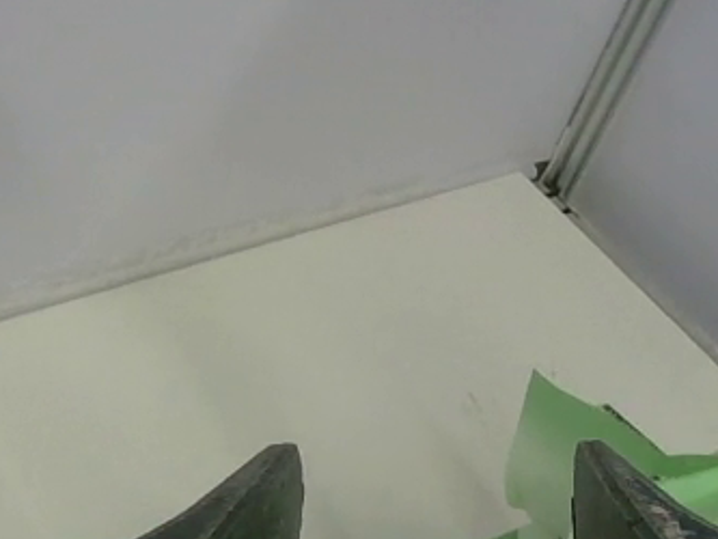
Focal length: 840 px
- How far from the camera would you say the spot at x=624, y=95 is?
A) 183.7 cm
B) 92.1 cm
- B) 92.1 cm
- Please identify which of the spot at x=673, y=57 and the spot at x=451, y=369 is nearest the camera.
A) the spot at x=451, y=369
B) the spot at x=673, y=57
- A) the spot at x=451, y=369
- Find the distance between the spot at x=507, y=302 and the camera.
A) 297.0 cm
B) 81.4 cm
C) 155.5 cm
D) 42.6 cm
- B) 81.4 cm
- Between the spot at x=31, y=464 and the spot at x=318, y=102, which is at greater depth?
A) the spot at x=318, y=102
B) the spot at x=31, y=464
- A) the spot at x=318, y=102
- Checking: how far is the spot at x=628, y=121 from my camera right now?
A) 177.5 cm
B) 92.8 cm
C) 48.5 cm
D) 25.3 cm
- B) 92.8 cm
- I want to know how far the spot at x=451, y=369 is from the spot at x=31, y=464.
A) 8.4 cm
B) 21.5 cm
C) 34.2 cm
D) 13.5 cm
- C) 34.2 cm
- In three-dimensional space, how far apart are the spot at x=318, y=102 and the spot at x=624, y=95?
A) 68.8 cm
B) 122.1 cm
C) 38.8 cm
D) 21.9 cm
- C) 38.8 cm
